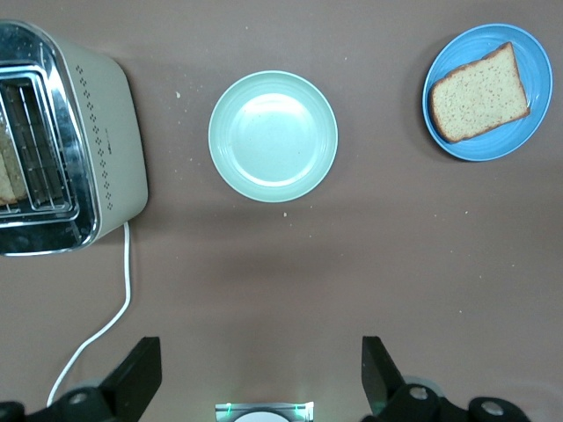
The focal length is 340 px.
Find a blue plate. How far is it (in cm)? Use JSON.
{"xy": [478, 41], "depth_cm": 50.9}
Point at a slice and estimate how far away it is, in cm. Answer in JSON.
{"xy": [479, 97], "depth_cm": 51.6}
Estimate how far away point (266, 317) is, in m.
0.628
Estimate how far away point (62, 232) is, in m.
0.389
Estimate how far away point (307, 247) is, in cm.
59.5
